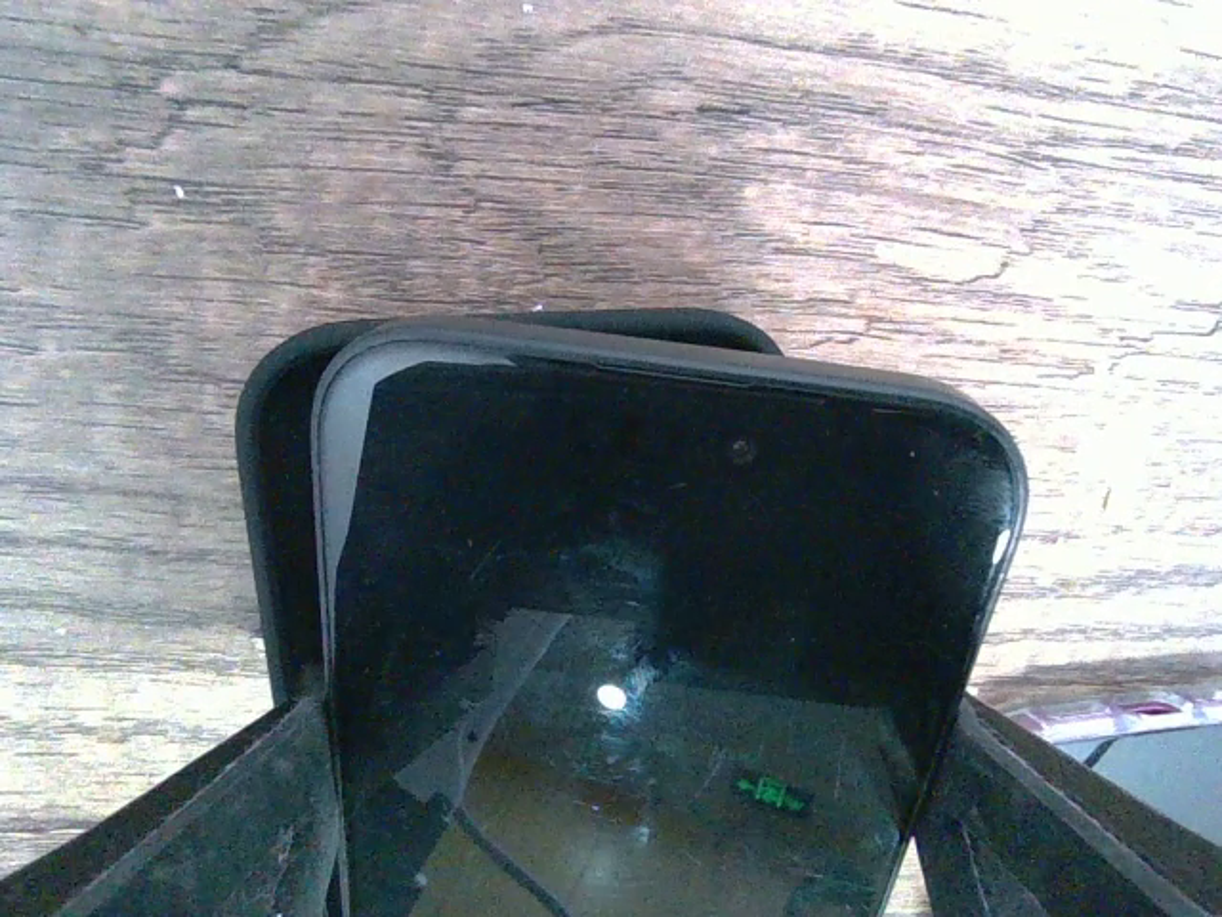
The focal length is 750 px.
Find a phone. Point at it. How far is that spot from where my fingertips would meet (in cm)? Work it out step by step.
Where the fingertips would meet: pixel (623, 737), depth ≈ 9.5 cm
Phone: pixel (659, 597), depth ≈ 8.4 cm
Forward = object depth - fingertip depth = 8.4 - 9.5 = -1.1 cm
Right of the fingertips ≈ 0.4 cm
Down from the fingertips ≈ -2.0 cm
Straight-line distance = √(forward² + right² + down²) = √((-1.1)² + 0.4² + (-2.0)²) = 2.3 cm
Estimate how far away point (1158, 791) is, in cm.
14.0
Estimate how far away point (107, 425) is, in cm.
10.3
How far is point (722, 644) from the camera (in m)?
0.085
